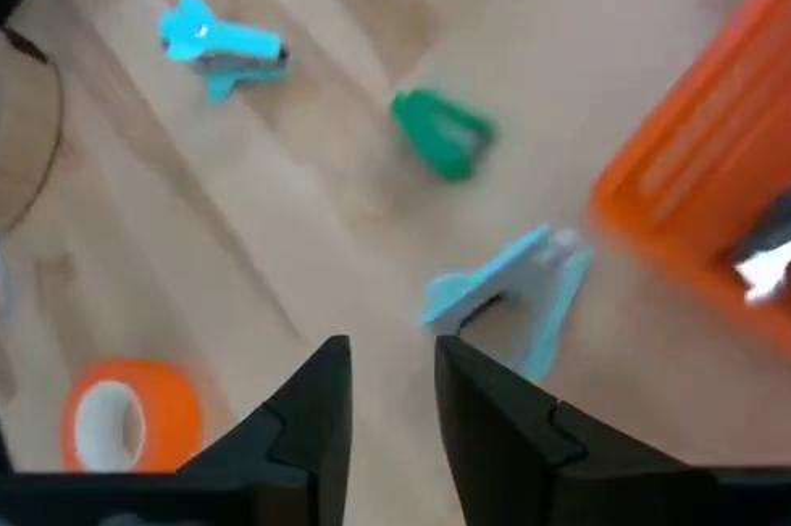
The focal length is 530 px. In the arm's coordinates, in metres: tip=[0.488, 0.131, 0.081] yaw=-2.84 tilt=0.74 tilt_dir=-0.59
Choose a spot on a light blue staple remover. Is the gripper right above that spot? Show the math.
Light blue staple remover: at (518, 294)
Where the gripper would land: (505, 370)
Gap right in the picture ~ 0.008 m
Gap up in the picture ~ 0.026 m
Picture right, in the arm's axes = (cos(yaw), sin(yaw)) = (cos(-2.84), sin(-2.84)) = (-0.955, -0.297)
Picture up, in the arm's axes = (-sin(yaw), cos(yaw)) = (0.297, -0.955)
Move = gap right * picture right + gap up * picture up = 0.008 * (-0.955, -0.297) + 0.026 * (0.297, -0.955) = (0.000, -0.027) m
Target = tip + move = (0.488, 0.131) + (0.000, -0.027) = (0.488, 0.104) m
Length of the move = sqrt(0.000**2 + (-0.027)**2) = 0.027 m
Lined up (within 0.02 m)? 0.027 >= 0.02, so no
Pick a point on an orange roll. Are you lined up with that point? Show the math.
Orange roll: at (125, 415)
Where the gripper would land: (505, 370)
Gap right in the picture ~ -0.169 m
Gap up in the picture ~ -0.020 m
Picture right, in the arm's axes = (cos(yaw), sin(yaw)) = (cos(-2.84), sin(-2.84)) = (-0.955, -0.297)
Picture up, in the arm's axes = (-sin(yaw), cos(yaw)) = (0.297, -0.955)
Move = gap right * picture right + gap up * picture up = -0.169 * (-0.955, -0.297) + (-0.020) * (0.297, -0.955) = (0.155, 0.069) m
Target = tip + move = (0.488, 0.131) + (0.155, 0.069) = (0.643, 0.200) m
Length of the move = sqrt(0.155**2 + 0.069**2) = 0.170 m
Lined up (within 0.02 m)? 0.170 >= 0.02, so no
